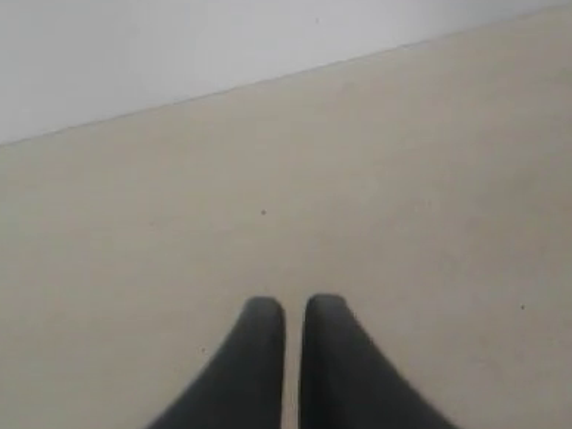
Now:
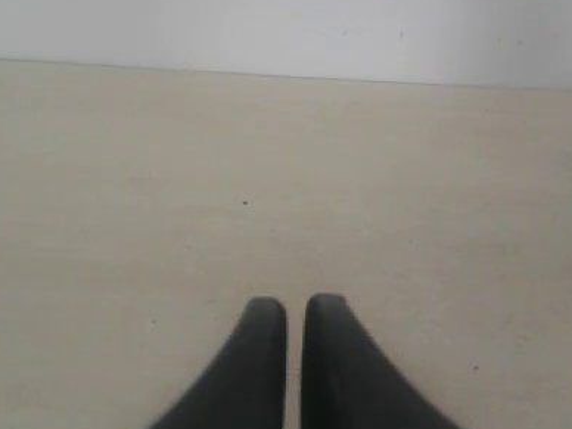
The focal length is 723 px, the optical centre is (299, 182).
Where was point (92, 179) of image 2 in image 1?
[114, 232]
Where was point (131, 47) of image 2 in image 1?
[122, 96]
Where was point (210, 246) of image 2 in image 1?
[237, 265]
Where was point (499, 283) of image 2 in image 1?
[523, 220]
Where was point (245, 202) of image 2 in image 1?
[262, 213]
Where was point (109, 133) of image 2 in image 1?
[121, 184]
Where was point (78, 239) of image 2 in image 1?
[114, 293]
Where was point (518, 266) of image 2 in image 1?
[539, 197]
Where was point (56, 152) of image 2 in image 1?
[76, 217]
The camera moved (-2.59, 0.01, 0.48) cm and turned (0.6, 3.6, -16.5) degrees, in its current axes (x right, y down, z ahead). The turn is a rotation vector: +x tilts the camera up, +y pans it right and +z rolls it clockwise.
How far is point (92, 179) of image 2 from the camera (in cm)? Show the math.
Match in image 1: (114, 232)
Lens distortion: small
Without the rotation = (114, 232) rotated by (-0.6, -3.6, 16.5) degrees = (57, 178)
Parallax in x = 57 - 92 = -35 px
Pixels from centre = 57 - 299 = -242 px
Depth = (focal length * move right - pixels from centre * move ahead) / parallax = (723 * (-2.59) - (-242) * 0.48) / (-35) = (-1872.57 - (-116.16)) / (-35) = -1756.41 / (-35) = 50.2 cm
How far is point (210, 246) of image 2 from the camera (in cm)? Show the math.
Match in image 1: (237, 265)
Lens distortion: small
Without the rotation = (237, 265) rotated by (-0.6, -3.6, 16.5) degrees = (169, 246)
Parallax in x = 169 - 210 = -41 px
Pixels from centre = 169 - 299 = -130 px
Depth = (focal length * move right - pixels from centre * move ahead) / parallax = (723 * (-2.59) - (-130) * 0.48) / (-41) = (-1872.57 - (-62.4)) / (-41) = -1810.17 / (-41) = 44.2 cm
